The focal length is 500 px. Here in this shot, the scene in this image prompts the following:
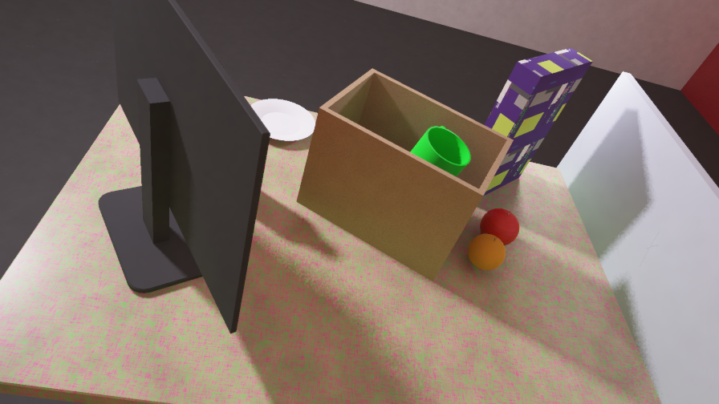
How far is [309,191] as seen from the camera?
93.9cm

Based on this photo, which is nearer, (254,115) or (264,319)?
(254,115)

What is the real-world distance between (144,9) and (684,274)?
93.9 cm

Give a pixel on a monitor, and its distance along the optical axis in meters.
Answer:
[184,159], 0.647 meters

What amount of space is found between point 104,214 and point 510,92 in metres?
0.749

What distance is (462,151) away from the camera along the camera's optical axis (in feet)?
2.933

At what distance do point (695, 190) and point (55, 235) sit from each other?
3.485 ft

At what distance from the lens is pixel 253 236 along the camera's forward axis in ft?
2.886

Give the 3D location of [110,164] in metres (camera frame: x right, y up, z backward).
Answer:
(-0.455, 0.068, -0.914)

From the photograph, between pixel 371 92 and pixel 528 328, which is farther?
pixel 371 92

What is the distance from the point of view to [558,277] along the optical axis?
1.009m

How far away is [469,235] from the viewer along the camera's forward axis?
1030 mm

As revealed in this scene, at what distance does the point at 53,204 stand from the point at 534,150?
0.979m

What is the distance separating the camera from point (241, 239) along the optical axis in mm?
532

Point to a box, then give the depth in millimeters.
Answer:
(533,107), 966 millimeters

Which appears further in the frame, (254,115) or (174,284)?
(174,284)

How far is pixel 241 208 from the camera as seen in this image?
0.514 metres

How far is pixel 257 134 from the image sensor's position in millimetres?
440

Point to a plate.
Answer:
(285, 119)

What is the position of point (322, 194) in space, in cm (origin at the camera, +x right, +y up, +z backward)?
(-6.9, 1.4, -92.6)
